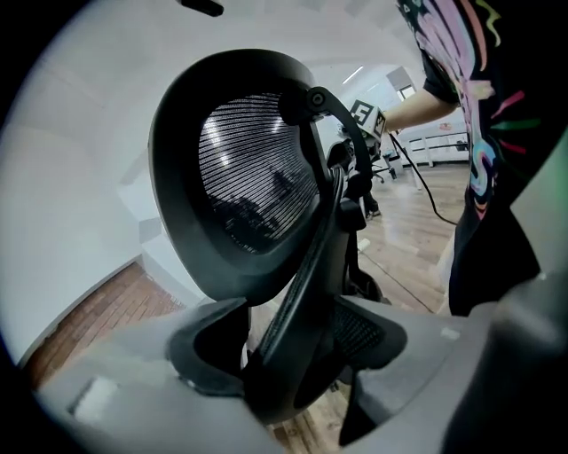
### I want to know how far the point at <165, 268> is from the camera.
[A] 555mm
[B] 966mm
B

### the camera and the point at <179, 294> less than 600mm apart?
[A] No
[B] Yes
A

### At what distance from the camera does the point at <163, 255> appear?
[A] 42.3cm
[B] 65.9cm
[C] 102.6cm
C

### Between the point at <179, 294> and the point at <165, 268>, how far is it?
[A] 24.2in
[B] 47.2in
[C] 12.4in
C

